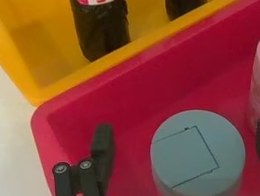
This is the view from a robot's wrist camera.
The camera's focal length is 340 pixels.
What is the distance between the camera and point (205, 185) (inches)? 6.5 inches.
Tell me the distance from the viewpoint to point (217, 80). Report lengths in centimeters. 29.6 centimeters.
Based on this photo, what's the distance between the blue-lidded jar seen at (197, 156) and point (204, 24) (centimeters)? 11.7 centimeters.
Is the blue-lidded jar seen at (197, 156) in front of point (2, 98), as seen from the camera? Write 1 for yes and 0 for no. 1
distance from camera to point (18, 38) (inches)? 14.3 inches.
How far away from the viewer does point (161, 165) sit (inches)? 6.9 inches.
